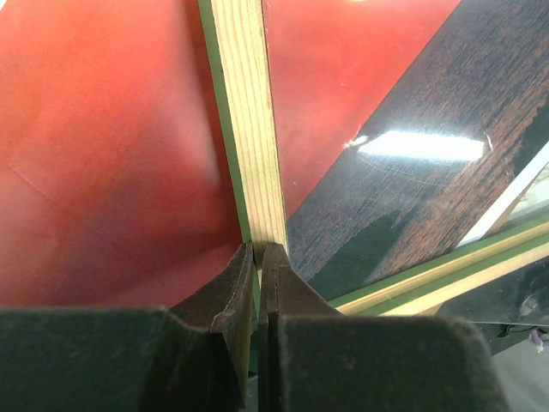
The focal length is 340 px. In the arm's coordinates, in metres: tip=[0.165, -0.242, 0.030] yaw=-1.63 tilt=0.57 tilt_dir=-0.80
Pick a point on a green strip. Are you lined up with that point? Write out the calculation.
Green strip: pixel (464, 251)
Where the gripper would land: (248, 232)
Offset right in the image ≈ 0.162 m
Offset up in the image ≈ -0.053 m
Image right, in the arm's axes = (cos(yaw), sin(yaw)) = (cos(-1.63), sin(-1.63)) = (-0.059, -0.998)
Image up, in the arm's axes = (-sin(yaw), cos(yaw)) = (0.998, -0.059)
Move = offset right × image right + offset up × image up = 0.162 × (-0.059, -0.998) + (-0.053) × (0.998, -0.059) = (-0.062, -0.159) m
New position = tip + move = (0.165, -0.242) + (-0.062, -0.159) = (0.103, -0.401) m
Length of the move = √((-0.062)² + (-0.159)²) = 0.171 m
Lined up (within 0.02 m)? 0.171 ≥ 0.02, so no
